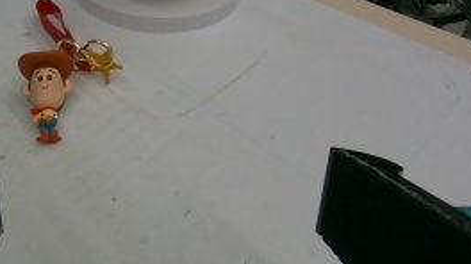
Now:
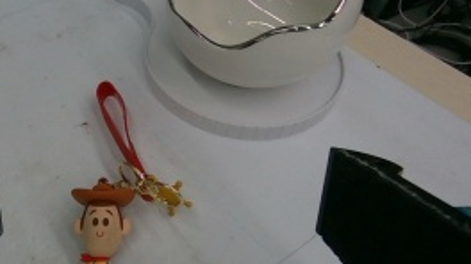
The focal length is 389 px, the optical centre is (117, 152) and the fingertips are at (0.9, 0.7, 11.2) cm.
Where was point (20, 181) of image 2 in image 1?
out of view
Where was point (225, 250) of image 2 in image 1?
[155, 100]
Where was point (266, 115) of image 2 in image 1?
[181, 10]
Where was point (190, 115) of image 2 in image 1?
[118, 17]
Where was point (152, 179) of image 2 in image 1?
[87, 49]
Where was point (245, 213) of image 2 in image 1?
[169, 76]
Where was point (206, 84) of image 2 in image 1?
out of view
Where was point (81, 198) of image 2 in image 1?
[26, 67]
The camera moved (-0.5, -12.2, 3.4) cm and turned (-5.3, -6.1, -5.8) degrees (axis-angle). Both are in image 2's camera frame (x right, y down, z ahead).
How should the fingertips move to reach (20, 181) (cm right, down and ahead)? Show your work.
In image 1: out of view, so can't triangulate
Estimated depth: about 28.2 cm
Right of the camera = (x - centre x) * depth / focal length = (20 - 117) * 28.2 / 389 = -7.0 cm
Down from the camera = (y - centre y) * depth / focal length = (181 - 152) * 28.2 / 389 = 2.1 cm
From the fingertips = (right, down, depth) - fingertips = (-7.0, 2.1, 28.2) - (0.9, 0.7, 11.2) = (-7.9, 1.4, 17.0) cm
Is that point where the fingertips would close? no
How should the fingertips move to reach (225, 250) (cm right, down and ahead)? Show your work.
In image 1: (155, 100)
Lens distortion: small
Corrected for the turn = (155, 100) rotated by (5.3, 6.1, 5.8) degrees = (206, 68)
Parallax in y = 68 - 250 = -182 px
Pixels from centre = 68 - 152 = -84 px
Depth = (focal length * move down - pixels from centre * move ahead) / parallax = (389 * (-12.2) - (-84) * 3.4) / (-182) = (-4745.8 - (-285.6)) / (-182) = -4460.2 / (-182) = 24.5 cm
Right of the camera = (x - centre x) * depth / focal length = (225 - 117) * 24.5 / 389 = 6.8 cm
Down from the camera = (y - centre y) * depth / focal length = (250 - 152) * 24.5 / 389 = 6.2 cm
From the fingertips = (right, down, depth) - fingertips = (6.8, 6.2, 24.5) - (0.9, 0.7, 11.2) = (5.9, 5.5, 13.3) cm
Is that point where the fingertips would close? no
